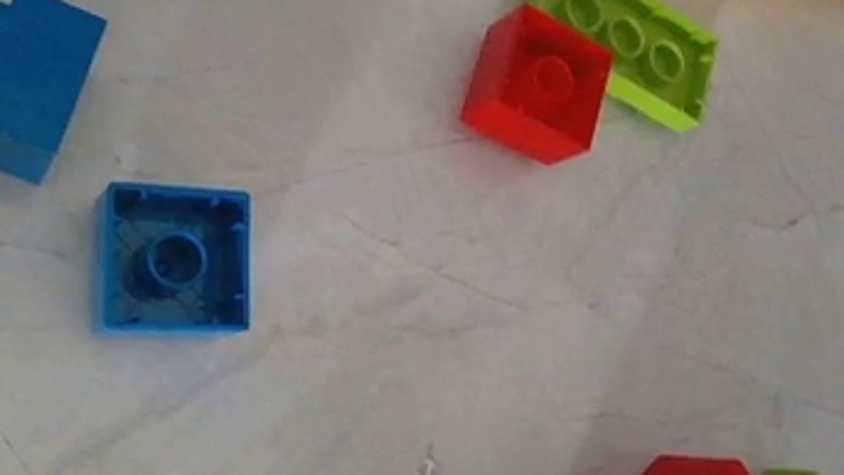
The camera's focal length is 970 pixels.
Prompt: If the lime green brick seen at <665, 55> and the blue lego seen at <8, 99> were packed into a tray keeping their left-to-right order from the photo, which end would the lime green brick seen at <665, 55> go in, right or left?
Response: Right

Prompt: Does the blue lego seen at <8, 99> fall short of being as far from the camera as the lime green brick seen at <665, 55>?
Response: Yes

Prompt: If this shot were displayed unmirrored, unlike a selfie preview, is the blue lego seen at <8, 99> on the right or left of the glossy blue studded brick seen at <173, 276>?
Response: Left

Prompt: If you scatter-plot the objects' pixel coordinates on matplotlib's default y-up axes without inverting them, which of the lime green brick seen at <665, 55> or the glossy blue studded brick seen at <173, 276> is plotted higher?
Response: The glossy blue studded brick

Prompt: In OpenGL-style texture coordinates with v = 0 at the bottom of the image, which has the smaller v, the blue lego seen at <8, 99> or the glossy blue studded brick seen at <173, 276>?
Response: The glossy blue studded brick

